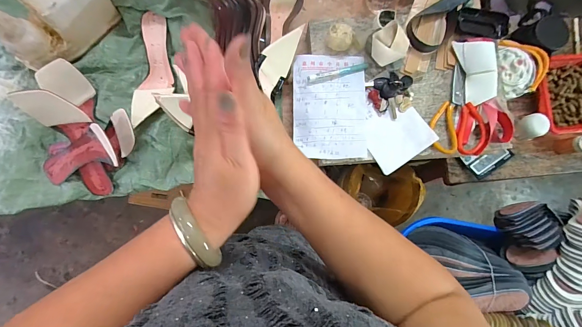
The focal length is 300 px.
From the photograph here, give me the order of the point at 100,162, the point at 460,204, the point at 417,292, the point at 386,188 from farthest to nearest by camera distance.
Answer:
the point at 460,204 → the point at 386,188 → the point at 100,162 → the point at 417,292

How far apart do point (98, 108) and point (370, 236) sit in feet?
1.990

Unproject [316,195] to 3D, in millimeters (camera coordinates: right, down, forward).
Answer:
(24, 30, 277)

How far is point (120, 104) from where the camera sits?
0.612 metres

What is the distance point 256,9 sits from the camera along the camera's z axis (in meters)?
0.544

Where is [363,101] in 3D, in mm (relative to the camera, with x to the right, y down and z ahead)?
(146, -126, 602)

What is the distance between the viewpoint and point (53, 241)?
4.267ft

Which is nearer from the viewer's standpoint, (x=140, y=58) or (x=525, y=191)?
(x=140, y=58)

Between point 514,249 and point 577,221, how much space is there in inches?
5.67

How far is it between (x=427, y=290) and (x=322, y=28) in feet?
1.711

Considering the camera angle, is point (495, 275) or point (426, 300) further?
point (495, 275)

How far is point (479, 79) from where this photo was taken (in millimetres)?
599

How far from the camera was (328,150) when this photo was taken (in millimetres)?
592

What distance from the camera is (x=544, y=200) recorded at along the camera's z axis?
4.606ft

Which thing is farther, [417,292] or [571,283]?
[571,283]

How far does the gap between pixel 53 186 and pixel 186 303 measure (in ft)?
1.864

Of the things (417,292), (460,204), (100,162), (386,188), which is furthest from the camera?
(460,204)

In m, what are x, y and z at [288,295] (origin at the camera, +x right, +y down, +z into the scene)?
(-0.002, 0.094, 0.212)

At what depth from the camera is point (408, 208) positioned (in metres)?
1.120

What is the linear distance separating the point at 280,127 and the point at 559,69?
108.0cm

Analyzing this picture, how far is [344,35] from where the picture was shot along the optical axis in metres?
0.574

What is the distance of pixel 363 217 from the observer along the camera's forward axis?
29.3 centimetres

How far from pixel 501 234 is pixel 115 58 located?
971 mm
